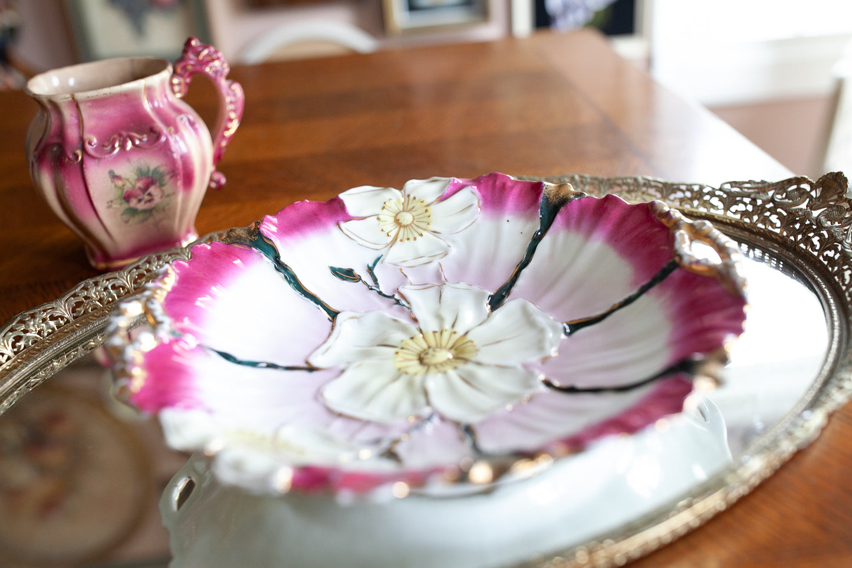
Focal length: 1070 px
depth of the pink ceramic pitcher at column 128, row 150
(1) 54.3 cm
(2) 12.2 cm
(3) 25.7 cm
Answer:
(1)
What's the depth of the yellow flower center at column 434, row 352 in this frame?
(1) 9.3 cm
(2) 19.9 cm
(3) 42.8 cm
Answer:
(3)
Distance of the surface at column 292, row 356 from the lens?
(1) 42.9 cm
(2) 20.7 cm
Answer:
(1)
